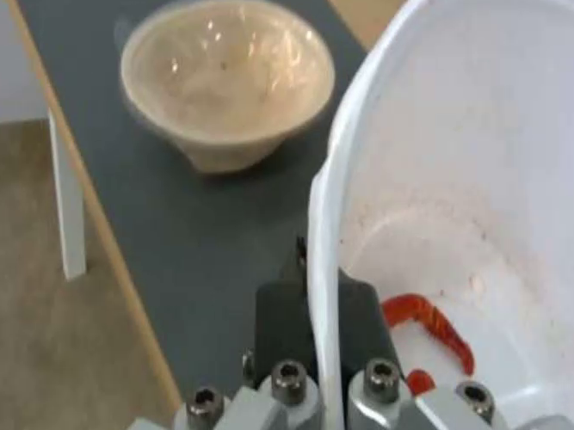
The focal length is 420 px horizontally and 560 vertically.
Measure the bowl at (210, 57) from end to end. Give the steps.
True span ≈ 15.1 cm
Edge pixels: (161, 8), (288, 135)
Span in the image = √((288 − 161)² + (135 − 8)²) = 180 px
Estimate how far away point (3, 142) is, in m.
1.178
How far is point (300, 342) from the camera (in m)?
0.110
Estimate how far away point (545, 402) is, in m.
0.201
